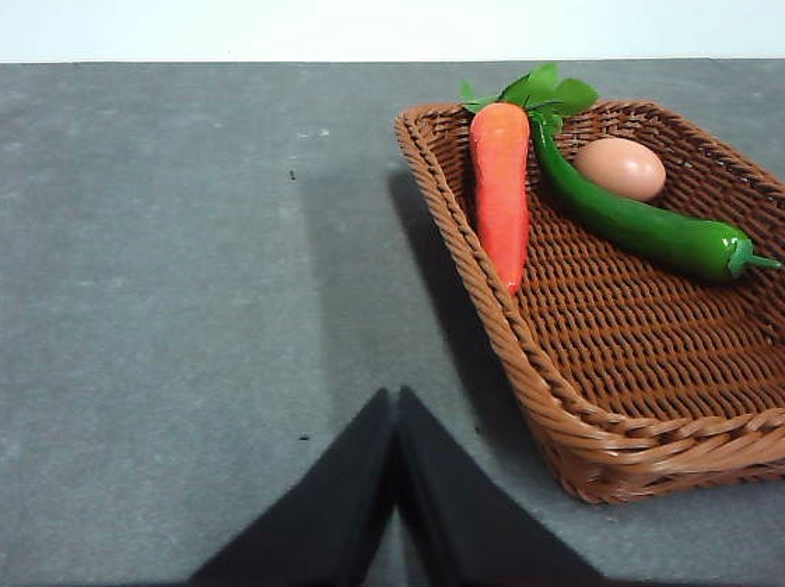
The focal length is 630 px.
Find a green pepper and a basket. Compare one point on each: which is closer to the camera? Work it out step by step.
Green pepper: pixel (710, 250), depth ≈ 33.4 cm
Basket: pixel (659, 383), depth ≈ 29.0 cm
Compare the depths: 29.0 < 33.4
Answer: basket
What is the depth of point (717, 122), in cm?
61.0
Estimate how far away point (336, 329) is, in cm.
33.4
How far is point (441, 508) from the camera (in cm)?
7.9
